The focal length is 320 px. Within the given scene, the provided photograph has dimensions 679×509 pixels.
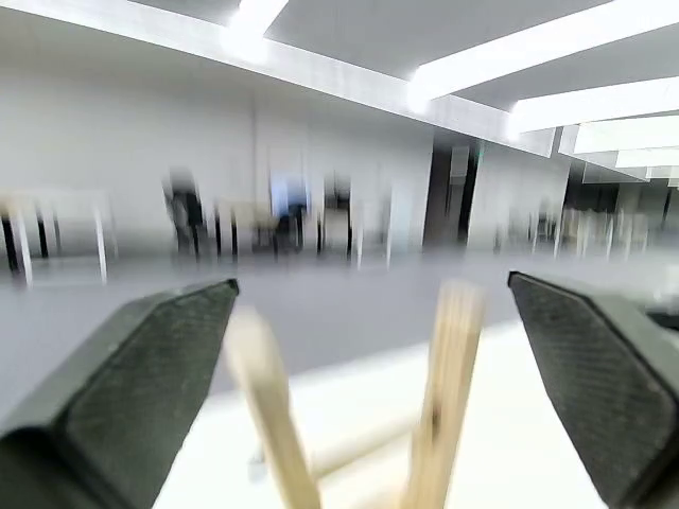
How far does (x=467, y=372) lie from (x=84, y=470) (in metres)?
0.177

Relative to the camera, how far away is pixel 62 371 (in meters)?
0.062

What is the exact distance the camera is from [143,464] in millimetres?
70

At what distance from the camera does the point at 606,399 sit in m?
0.069

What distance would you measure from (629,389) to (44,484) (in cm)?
10.8

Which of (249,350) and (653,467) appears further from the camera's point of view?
(249,350)

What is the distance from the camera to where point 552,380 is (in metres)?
0.085

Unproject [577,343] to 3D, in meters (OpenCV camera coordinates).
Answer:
(0.052, 0.017, 0.075)

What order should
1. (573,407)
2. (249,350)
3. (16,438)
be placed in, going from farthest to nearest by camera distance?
(249,350) > (573,407) > (16,438)

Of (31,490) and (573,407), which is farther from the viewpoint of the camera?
(573,407)

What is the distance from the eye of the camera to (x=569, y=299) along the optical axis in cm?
7.6

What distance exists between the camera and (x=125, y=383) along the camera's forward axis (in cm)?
6.7

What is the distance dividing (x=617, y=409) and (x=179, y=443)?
0.326ft

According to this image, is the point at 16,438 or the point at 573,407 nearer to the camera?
the point at 16,438

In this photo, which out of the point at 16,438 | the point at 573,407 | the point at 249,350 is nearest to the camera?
the point at 16,438

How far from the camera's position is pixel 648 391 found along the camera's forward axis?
6.0cm

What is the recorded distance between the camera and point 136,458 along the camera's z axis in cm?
6.8

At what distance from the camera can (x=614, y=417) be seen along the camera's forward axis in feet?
0.221

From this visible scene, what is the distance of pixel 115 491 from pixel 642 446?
10.4 centimetres

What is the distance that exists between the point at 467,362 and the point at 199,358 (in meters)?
0.150

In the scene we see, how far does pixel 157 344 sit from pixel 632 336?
0.333ft

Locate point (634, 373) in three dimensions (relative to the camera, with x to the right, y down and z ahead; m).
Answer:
(0.055, 0.020, 0.063)

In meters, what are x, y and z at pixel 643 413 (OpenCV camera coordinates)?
(0.056, 0.027, 0.061)
